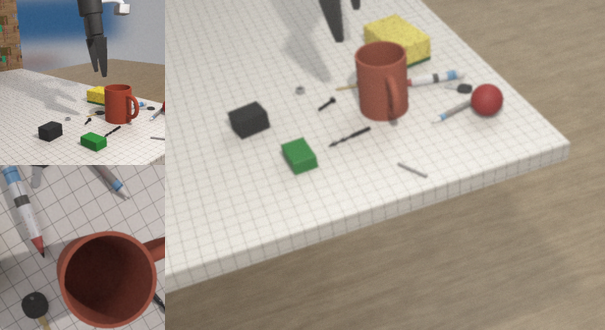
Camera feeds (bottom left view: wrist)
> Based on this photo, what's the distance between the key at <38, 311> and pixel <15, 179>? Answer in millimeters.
125 mm
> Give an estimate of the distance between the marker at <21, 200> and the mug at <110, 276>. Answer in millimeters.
111 mm
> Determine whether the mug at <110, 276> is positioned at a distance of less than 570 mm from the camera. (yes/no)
yes
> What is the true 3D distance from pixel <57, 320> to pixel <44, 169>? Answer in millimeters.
147 mm
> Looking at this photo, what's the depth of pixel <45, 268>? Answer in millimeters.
251 mm
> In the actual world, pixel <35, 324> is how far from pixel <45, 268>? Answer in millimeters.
58 mm
